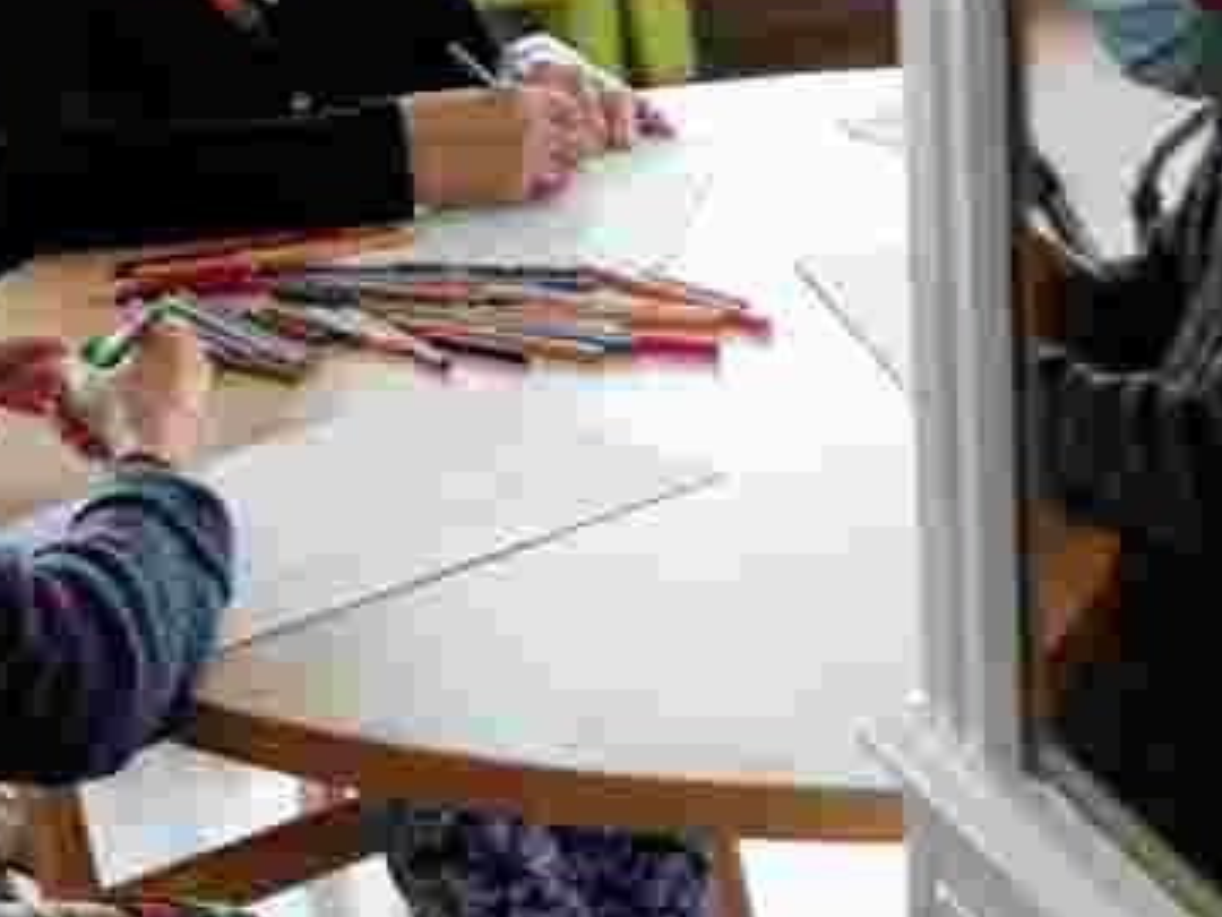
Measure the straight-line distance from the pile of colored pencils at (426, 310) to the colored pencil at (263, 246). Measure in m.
0.19 m
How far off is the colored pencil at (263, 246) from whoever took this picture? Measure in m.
3.10 m
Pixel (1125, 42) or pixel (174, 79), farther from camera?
pixel (174, 79)
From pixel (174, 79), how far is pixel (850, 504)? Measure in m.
0.77 m
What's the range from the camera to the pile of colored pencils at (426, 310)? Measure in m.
2.96 m
